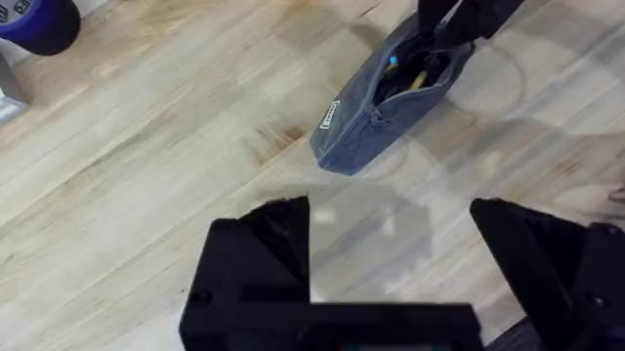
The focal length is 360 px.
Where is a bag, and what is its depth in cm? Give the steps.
Location: (404, 78)
Endpoints: (381, 46), (439, 100)
Apparent span = sqrt((439 - 381)^2 + (100 - 46)^2) = 79 px
Real span: about 9.3 cm
Distance = focal length * real span / apparent span = 360 * 9.3 / 79 = 42.4 cm
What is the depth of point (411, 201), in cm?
47.2
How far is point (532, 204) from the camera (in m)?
0.469
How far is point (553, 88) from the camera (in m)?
0.483
